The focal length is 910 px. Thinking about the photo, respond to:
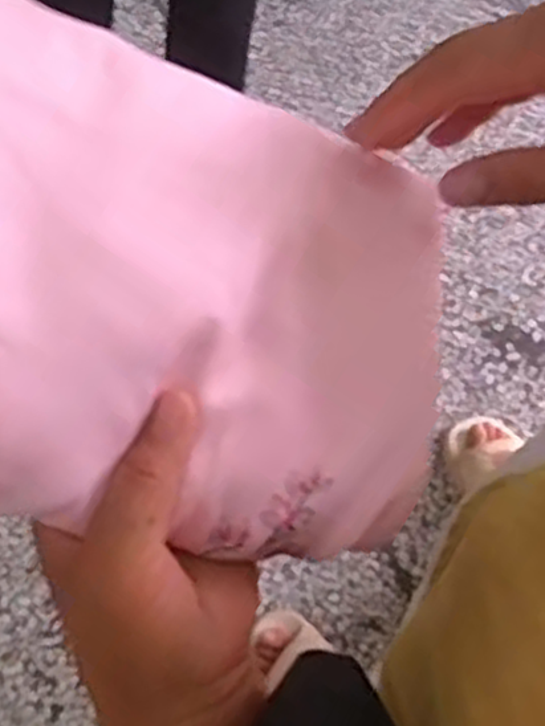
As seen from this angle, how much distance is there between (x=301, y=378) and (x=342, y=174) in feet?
0.277

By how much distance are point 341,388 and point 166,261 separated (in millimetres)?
86

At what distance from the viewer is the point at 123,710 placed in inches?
12.46

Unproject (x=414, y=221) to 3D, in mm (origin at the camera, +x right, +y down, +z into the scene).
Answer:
(57, -57, 371)

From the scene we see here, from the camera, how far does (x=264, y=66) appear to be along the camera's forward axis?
4.931 feet

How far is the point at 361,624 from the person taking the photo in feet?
4.194

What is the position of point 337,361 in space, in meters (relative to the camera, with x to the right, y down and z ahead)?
(0.023, -0.002, 0.344)

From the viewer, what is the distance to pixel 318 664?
32.7 cm

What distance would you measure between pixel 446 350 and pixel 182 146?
1.128m

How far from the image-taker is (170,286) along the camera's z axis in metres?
0.296

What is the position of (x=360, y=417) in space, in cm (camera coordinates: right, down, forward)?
(3.1, 1.9, 34.6)

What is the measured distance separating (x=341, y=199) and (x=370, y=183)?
0.056 ft

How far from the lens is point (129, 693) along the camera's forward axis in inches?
12.50

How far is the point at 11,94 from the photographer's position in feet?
0.911

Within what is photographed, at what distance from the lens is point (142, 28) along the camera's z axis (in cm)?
155.1

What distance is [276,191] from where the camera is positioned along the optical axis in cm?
33.4

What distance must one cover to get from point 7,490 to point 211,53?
2.935ft
